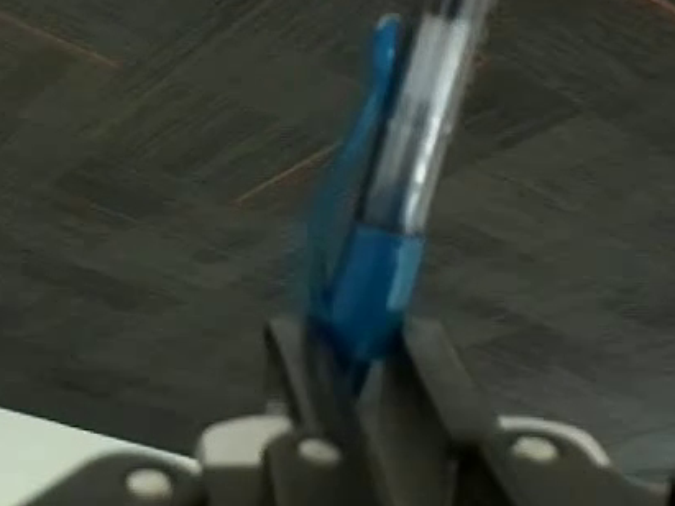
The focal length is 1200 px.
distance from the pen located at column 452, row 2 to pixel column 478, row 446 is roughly 6 centimetres
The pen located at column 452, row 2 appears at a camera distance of 16 centimetres.
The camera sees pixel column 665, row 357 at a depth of 310 centimetres.
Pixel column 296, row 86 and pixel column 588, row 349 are 136 centimetres apart.
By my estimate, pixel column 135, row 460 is 12 centimetres from the camera.
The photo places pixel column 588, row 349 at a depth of 307 centimetres.
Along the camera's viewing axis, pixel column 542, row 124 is 211 centimetres out.
